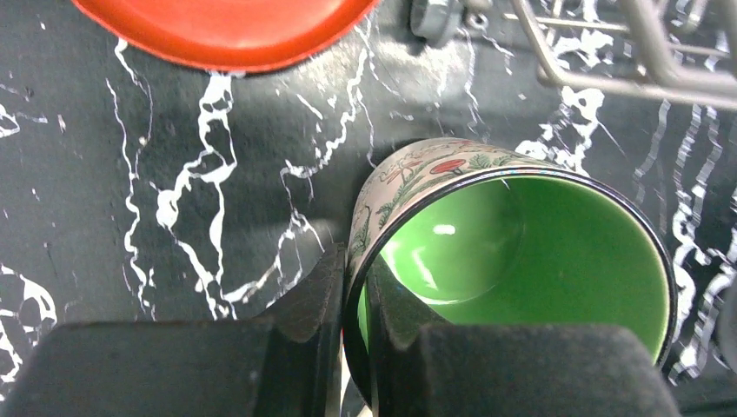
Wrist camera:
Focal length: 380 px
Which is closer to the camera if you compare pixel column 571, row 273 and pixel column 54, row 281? pixel column 571, row 273
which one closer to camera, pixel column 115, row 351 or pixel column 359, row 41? pixel column 115, row 351
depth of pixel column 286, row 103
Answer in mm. 203 millimetres
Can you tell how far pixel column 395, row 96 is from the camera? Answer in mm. 212 millimetres
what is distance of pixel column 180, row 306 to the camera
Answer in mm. 224 millimetres
